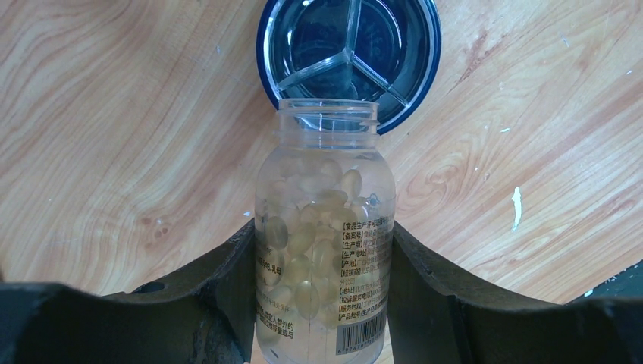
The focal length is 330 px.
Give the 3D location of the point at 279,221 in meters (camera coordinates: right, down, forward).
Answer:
(-0.015, 0.011, 0.102)

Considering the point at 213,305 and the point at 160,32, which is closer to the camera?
the point at 213,305

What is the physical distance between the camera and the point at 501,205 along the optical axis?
19.5cm

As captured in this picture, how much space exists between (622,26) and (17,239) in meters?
0.333

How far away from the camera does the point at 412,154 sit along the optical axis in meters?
0.174

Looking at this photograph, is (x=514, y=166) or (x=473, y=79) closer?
(x=473, y=79)

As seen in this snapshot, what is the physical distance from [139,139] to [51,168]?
52mm

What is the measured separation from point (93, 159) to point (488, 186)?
0.702ft

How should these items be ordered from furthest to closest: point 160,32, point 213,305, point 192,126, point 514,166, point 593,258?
1. point 593,258
2. point 514,166
3. point 192,126
4. point 160,32
5. point 213,305

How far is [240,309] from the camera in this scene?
9.8 cm

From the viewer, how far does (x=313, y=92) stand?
0.140 meters

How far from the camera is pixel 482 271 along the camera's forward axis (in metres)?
0.225

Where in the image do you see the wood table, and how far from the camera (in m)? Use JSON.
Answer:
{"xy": [113, 113], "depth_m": 0.155}

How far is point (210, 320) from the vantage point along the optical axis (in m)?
0.072

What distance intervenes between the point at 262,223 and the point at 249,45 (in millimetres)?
82

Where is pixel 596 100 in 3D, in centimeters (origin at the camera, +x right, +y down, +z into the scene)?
(13.6, -4.3, 16.4)

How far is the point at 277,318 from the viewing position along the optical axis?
107mm

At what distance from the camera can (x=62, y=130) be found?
15.8cm
